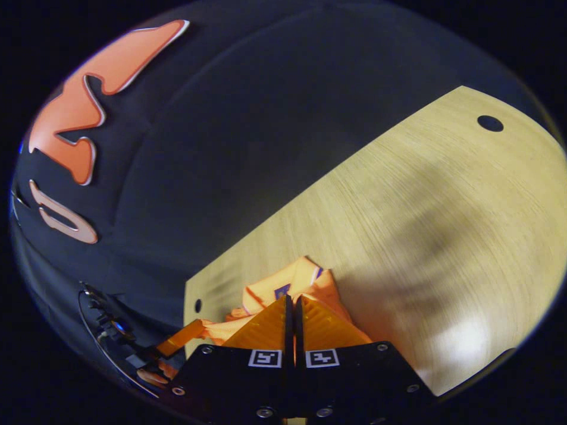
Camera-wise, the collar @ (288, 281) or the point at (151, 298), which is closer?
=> The collar @ (288, 281) is in front.
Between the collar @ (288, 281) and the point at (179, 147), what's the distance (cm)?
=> ~29.0 cm
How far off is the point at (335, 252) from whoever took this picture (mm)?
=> The depth is 249 mm.
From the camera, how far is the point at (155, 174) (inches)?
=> I'd estimate 10.3 in.
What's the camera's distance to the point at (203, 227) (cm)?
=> 39.5 cm.
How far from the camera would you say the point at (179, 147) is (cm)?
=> The point at (179, 147) sits about 23.9 cm away.
